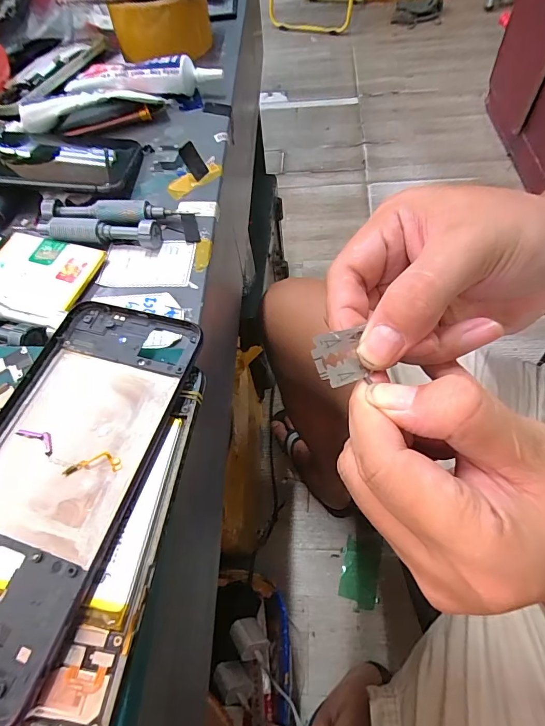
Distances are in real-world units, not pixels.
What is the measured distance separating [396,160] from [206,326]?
123.2cm

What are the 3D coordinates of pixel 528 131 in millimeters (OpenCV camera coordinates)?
(774, -700, 1193)

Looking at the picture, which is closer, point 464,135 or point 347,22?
point 464,135

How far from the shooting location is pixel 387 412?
0.152 metres

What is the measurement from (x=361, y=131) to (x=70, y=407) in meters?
1.730

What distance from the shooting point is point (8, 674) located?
12.8cm

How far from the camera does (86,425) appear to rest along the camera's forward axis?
171 mm

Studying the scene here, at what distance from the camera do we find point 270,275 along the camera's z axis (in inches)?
39.56

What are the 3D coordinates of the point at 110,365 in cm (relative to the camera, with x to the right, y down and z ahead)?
(-7.7, 0.1, 18.7)

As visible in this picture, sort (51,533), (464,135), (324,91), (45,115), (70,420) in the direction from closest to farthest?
(51,533)
(70,420)
(45,115)
(464,135)
(324,91)

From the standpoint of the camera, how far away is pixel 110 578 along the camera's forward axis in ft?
0.470

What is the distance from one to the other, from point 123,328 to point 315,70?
223.0 centimetres

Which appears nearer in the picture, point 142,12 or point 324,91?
point 142,12

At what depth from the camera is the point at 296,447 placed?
2.743 feet

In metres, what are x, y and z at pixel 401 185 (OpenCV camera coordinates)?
(0.461, -0.635, 1.409)

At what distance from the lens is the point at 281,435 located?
0.924 m

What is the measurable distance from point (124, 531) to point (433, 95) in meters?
2.036

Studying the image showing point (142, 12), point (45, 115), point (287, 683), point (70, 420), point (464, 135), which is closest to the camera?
point (70, 420)

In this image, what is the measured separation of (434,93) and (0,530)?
2078 millimetres

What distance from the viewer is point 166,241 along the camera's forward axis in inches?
10.50

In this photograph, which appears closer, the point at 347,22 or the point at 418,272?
the point at 418,272

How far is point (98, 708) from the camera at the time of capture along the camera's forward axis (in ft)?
0.410
